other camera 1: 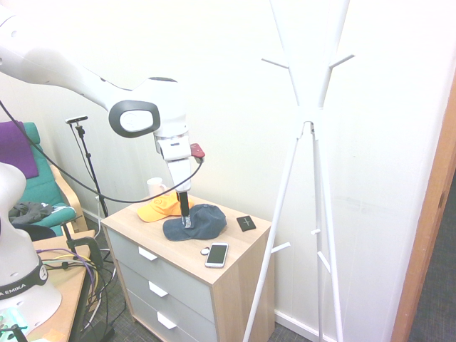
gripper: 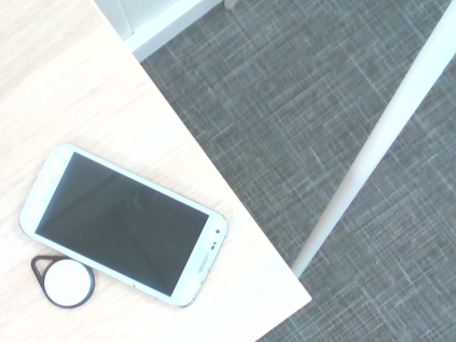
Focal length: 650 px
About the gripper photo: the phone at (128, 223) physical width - 2.6 in
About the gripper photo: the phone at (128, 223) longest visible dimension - 5.1 in
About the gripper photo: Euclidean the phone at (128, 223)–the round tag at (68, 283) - 2.2 in
